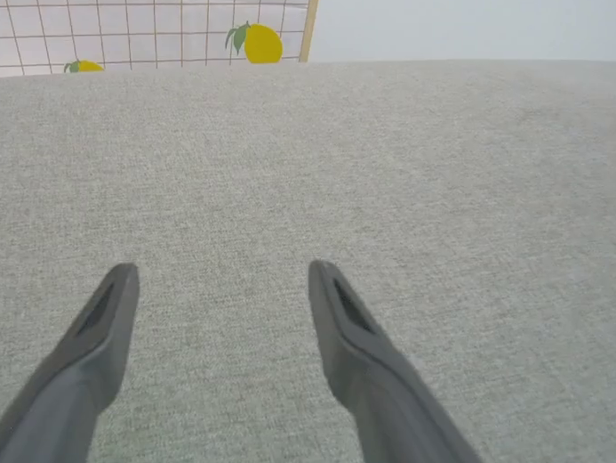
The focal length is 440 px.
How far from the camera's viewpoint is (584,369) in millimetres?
181

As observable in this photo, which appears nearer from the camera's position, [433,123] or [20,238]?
[20,238]

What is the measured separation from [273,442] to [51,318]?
0.294ft

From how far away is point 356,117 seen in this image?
0.307 metres

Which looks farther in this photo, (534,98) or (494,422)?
(534,98)

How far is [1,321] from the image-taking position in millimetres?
137

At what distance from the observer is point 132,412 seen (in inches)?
5.04

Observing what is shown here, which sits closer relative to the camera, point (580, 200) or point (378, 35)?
point (580, 200)

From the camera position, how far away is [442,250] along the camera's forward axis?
0.214m

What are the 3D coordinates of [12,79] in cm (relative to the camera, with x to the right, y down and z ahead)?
(-22.4, -11.9, 29.6)

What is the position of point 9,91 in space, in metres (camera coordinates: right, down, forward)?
(-0.212, -0.103, 0.276)

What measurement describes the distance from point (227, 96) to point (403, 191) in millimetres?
146

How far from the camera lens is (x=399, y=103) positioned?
1.104ft

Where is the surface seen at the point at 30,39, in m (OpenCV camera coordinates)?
(-0.483, -0.345, 0.688)

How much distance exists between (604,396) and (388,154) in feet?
0.501

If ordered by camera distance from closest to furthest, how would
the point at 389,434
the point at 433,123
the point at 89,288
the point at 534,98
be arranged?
1. the point at 389,434
2. the point at 89,288
3. the point at 433,123
4. the point at 534,98

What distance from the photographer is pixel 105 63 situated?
76.7cm

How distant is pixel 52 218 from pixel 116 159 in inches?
2.16

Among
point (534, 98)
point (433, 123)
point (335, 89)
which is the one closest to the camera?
point (433, 123)

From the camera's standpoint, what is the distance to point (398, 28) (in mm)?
1151

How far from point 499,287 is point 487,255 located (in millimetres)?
19

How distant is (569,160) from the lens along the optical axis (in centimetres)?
30.4

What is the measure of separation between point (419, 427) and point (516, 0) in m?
1.415
